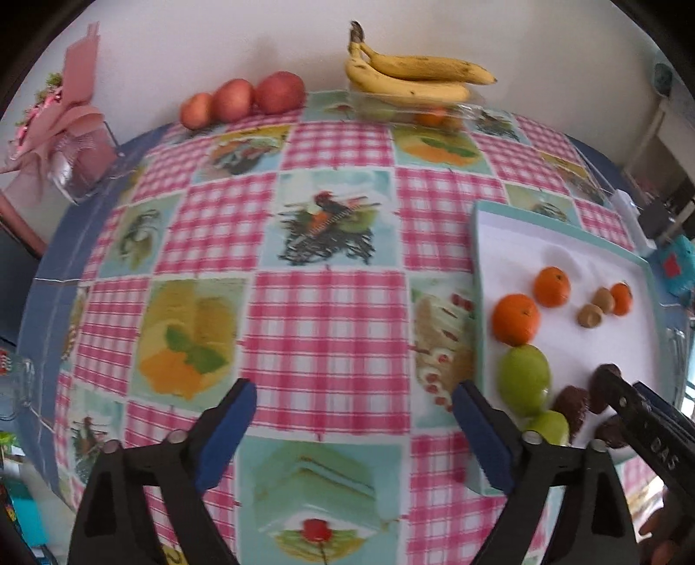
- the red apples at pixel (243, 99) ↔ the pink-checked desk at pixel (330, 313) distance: 37.9 cm
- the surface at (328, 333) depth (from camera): 19.5 cm
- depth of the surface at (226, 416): 7.4 cm
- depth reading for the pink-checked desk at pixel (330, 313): 20.1 cm
